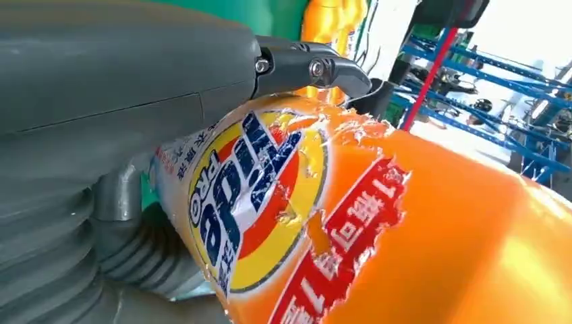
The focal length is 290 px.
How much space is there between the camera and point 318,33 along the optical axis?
0.485 metres
